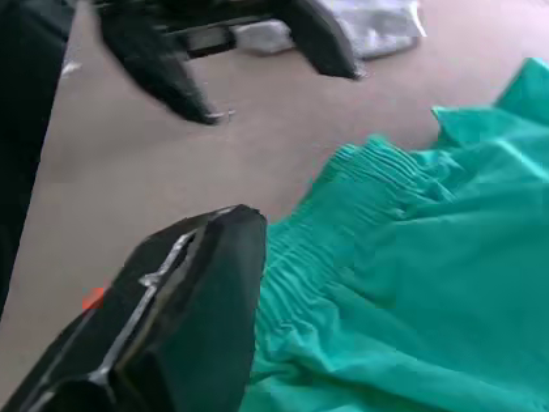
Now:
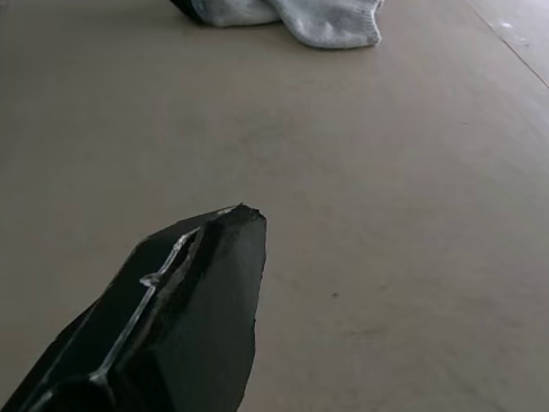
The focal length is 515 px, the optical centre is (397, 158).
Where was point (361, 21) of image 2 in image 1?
[403, 21]
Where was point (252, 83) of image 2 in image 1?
[304, 106]
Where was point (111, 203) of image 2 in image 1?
hidden
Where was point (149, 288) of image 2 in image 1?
on the gripper
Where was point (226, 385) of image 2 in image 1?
on the gripper
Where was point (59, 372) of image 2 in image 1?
on the gripper
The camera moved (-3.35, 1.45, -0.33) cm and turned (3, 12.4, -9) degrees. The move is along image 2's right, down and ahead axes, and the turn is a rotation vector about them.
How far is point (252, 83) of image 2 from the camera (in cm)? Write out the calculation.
Match in image 1: (304, 106)
Lens distortion: small
Without the rotation = (304, 106) rotated by (-3, -12.4, 9) degrees = (191, 107)
Disparity in x = 191 − 252 = -61 px
Pixels from centre = 191 − 397 = -206 px
Depth = (focal length × move right − pixels from centre × move ahead) / disparity = (515 × (-3.35) − (-206) × (-0.33)) / (-61) = (-1725.25 − 67.98) / (-61) = -1793.23 / (-61) = 29.4 cm
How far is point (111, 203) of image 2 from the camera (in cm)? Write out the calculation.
Match in image 1: hidden, so can't triangulate
Depth by eye ≈ 21.6 cm
